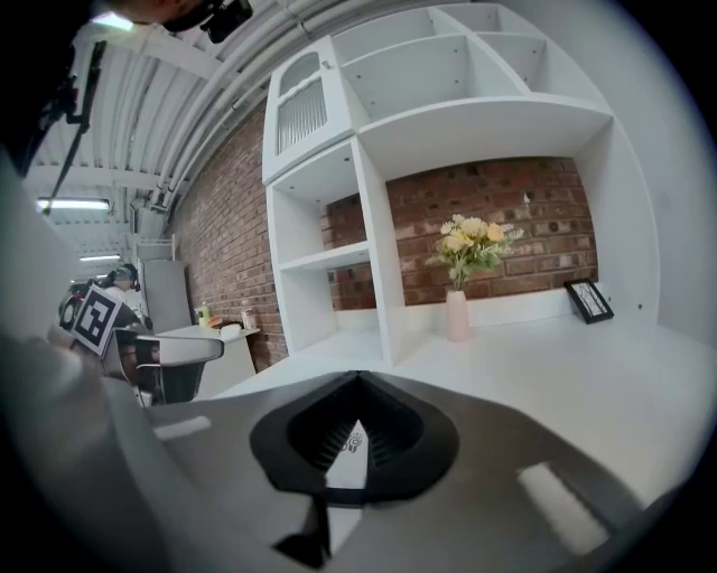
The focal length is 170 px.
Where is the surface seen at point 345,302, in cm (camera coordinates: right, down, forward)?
(-5.0, 6.7, 69.9)

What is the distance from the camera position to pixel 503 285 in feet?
1.503

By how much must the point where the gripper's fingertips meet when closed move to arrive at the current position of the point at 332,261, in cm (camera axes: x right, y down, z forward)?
(-5.6, -11.6, 30.6)

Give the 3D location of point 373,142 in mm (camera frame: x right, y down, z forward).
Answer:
(37, -335, 322)

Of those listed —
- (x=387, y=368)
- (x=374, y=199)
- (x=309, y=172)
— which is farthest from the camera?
(x=309, y=172)

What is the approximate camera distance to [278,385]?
0.297 metres

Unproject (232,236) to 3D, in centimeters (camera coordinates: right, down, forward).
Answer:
(-89.2, -35.8, 102.1)

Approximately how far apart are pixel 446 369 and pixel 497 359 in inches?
4.27

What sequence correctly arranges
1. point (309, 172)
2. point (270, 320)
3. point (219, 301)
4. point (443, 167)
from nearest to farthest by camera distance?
point (309, 172)
point (443, 167)
point (270, 320)
point (219, 301)

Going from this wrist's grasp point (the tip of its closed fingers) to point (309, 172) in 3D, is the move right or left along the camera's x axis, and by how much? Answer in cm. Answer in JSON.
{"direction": "left", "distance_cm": 11.8}

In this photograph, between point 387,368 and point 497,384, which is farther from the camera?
point 387,368

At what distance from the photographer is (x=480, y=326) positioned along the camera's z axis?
0.424 metres

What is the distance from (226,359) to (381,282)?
36.47 inches

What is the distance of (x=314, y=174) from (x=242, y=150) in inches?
47.15

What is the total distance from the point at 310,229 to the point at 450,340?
0.543 meters

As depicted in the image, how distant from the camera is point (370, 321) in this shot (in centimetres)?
57.3

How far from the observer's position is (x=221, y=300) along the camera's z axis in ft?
3.853

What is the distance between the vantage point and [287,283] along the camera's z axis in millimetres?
440

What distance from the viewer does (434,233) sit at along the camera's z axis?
1.748ft

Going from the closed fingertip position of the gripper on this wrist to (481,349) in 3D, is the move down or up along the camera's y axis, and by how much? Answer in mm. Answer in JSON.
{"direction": "down", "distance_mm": 85}

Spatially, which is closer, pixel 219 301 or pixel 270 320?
pixel 270 320

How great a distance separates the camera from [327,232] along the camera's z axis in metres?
0.696

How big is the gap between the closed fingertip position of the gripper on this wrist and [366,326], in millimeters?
481

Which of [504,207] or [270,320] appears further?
[270,320]

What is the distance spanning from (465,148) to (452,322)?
469mm

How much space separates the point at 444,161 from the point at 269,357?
1.299 metres

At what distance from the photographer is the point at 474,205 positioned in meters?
0.467
